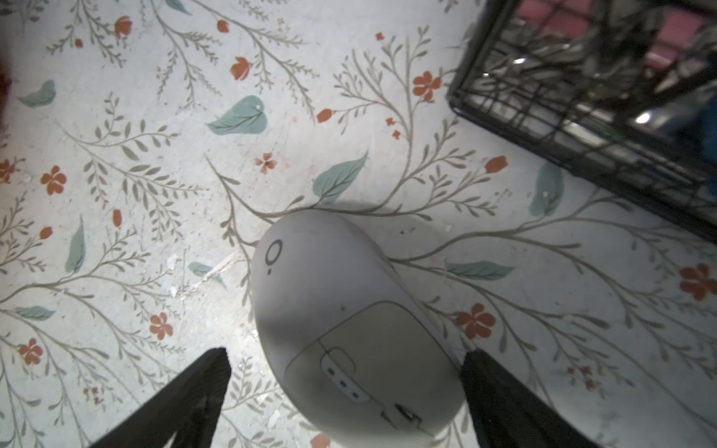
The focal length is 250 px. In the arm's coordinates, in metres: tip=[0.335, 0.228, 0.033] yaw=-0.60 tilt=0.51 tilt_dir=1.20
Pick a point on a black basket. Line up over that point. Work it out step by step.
Black basket: pixel (573, 72)
Where the gripper would land: (356, 333)
Gap right in the picture ~ 0.080 m
Gap up in the picture ~ 0.101 m
Picture right, in the arm's axes = (cos(yaw), sin(yaw)) = (cos(-0.60), sin(-0.60)) = (0.825, -0.565)
Picture up, in the arm's axes = (-sin(yaw), cos(yaw)) = (0.565, 0.825)
Move = gap right * picture right + gap up * picture up = 0.080 * (0.825, -0.565) + 0.101 * (0.565, 0.825) = (0.123, 0.038) m
Target = tip + move = (0.335, 0.228) + (0.123, 0.038) = (0.458, 0.266) m
Distance to move = sqrt(0.123**2 + 0.038**2) = 0.129 m
Lined up before moving (within 0.02 m)? 0.129 >= 0.02, so no
